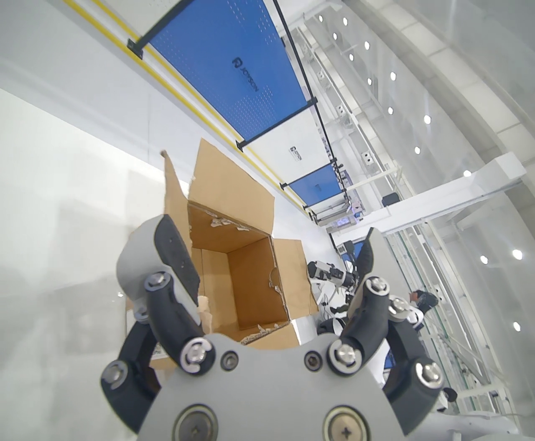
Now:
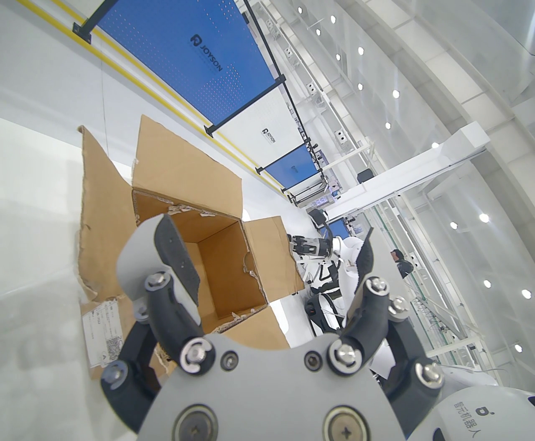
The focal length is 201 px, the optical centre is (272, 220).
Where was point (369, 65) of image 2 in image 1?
[400, 90]
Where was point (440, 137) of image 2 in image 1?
[473, 166]
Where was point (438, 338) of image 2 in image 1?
[458, 380]
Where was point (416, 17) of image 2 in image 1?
[451, 46]
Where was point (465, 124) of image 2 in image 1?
[500, 154]
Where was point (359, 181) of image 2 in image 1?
[384, 204]
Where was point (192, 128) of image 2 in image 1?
[224, 142]
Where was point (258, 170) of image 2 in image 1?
[282, 186]
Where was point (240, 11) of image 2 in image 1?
[279, 34]
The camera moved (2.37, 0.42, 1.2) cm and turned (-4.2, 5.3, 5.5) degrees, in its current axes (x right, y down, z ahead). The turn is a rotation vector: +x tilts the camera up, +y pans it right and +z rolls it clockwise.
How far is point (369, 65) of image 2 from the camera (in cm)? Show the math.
Same point in image 1: (400, 90)
Lens distortion: too large to triangulate
Depth by eye ≈ 649.9 cm
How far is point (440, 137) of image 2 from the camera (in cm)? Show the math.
Same point in image 1: (473, 166)
Lens distortion: too large to triangulate
Depth by eye ≈ 548.3 cm
